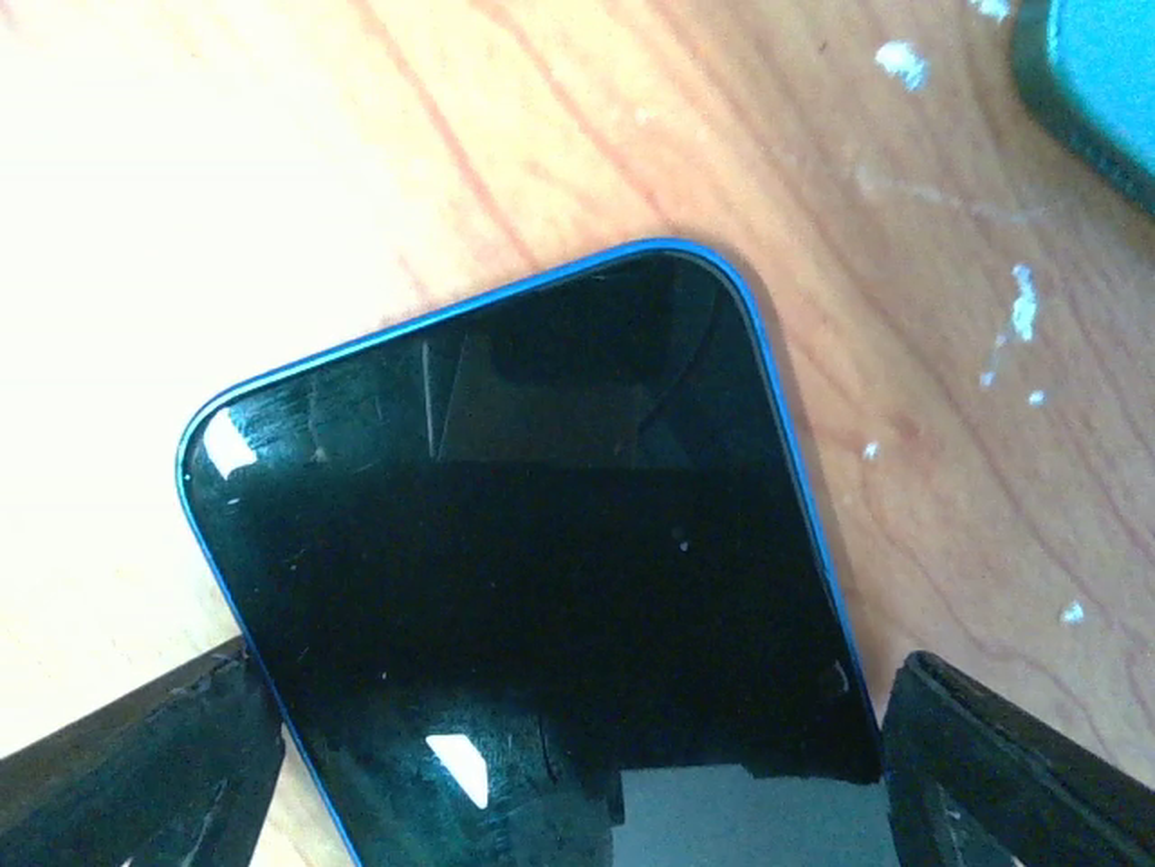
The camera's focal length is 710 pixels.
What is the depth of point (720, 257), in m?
0.085
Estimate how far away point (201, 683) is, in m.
0.077
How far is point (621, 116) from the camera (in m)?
0.082
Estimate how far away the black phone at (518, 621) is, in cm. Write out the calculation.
Physical size ≈ 7.5 cm
Opposite edges: (275, 690), (822, 536)
Size in the image = √((822 - 275)² + (690 - 536)²) = 568 px
Depth = focal length × physical size / size in the image = 710 × 7.5 / 568 = 9.4 cm
